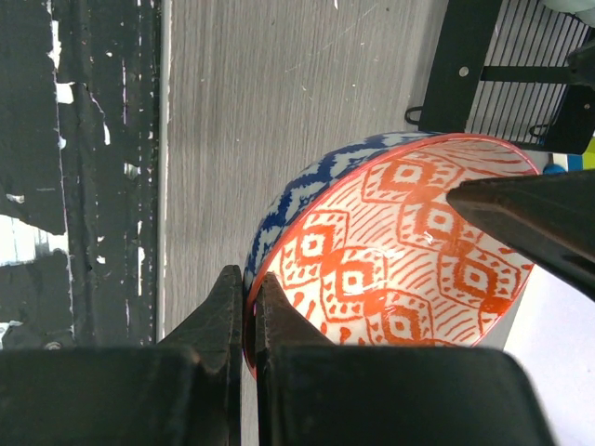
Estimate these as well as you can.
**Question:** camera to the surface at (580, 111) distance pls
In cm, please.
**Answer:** 55.0 centimetres.

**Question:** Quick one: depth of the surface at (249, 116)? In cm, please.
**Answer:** 31.1 centimetres.

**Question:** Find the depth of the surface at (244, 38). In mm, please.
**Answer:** 288 millimetres.

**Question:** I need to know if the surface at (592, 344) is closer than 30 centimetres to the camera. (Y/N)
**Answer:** N.

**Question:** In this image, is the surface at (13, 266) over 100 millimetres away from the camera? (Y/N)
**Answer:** Y.

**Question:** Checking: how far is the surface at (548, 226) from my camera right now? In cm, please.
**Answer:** 10.3 centimetres.

